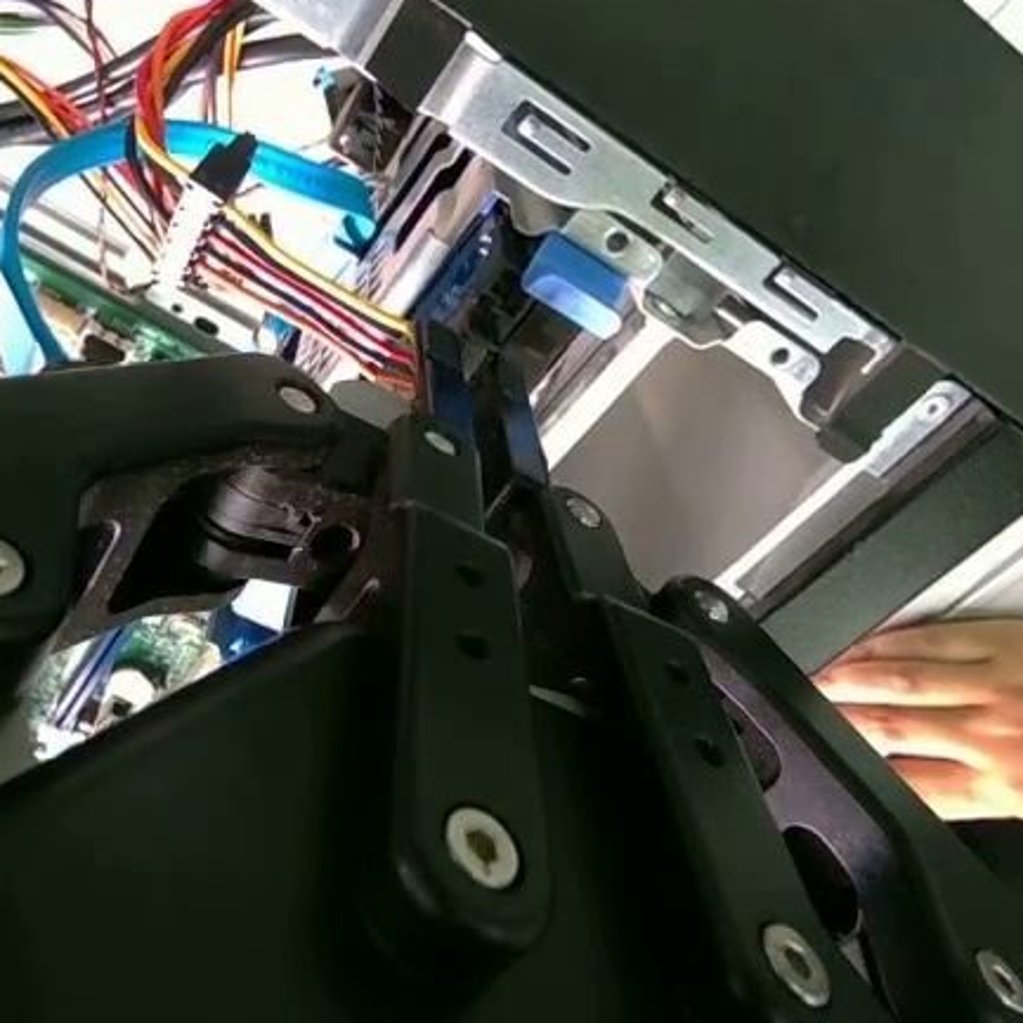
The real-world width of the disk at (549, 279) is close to 1.0 centimetres.
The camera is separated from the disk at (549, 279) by 14.8 centimetres.
